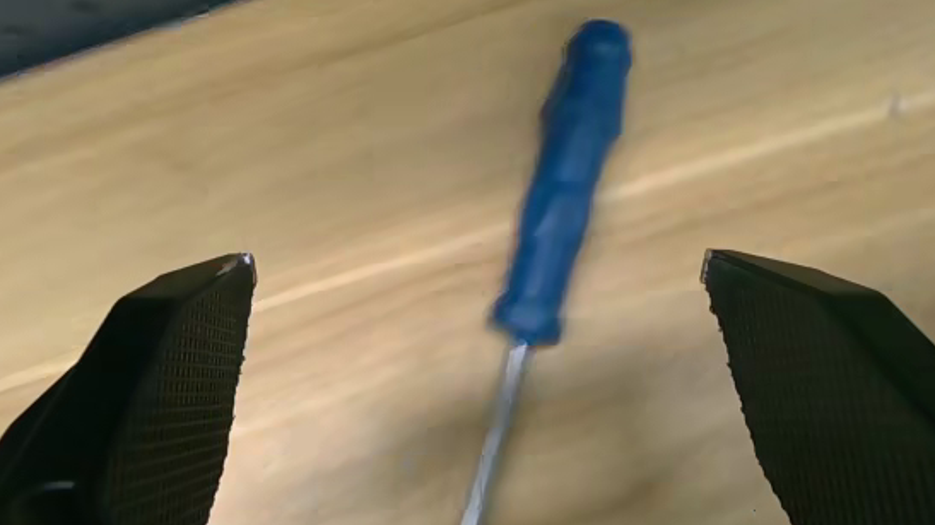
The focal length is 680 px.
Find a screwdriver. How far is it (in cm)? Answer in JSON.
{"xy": [585, 105], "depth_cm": 17.2}
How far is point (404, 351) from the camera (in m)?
0.175
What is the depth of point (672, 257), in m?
0.172
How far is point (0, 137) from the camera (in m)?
0.215
